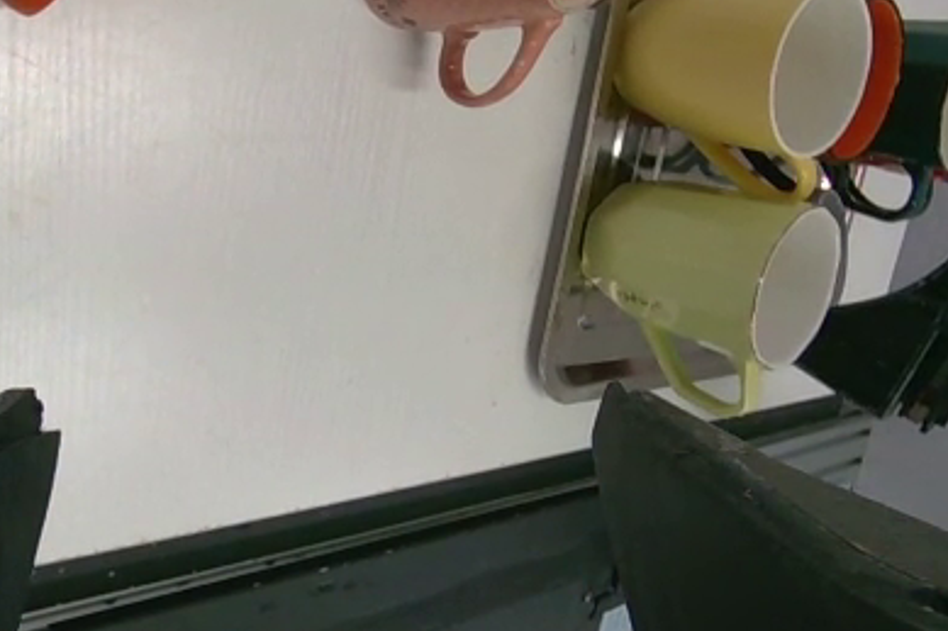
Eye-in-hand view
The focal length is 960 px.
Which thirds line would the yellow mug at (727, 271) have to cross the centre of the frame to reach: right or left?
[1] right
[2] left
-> 2
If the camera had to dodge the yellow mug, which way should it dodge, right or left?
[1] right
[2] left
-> 2
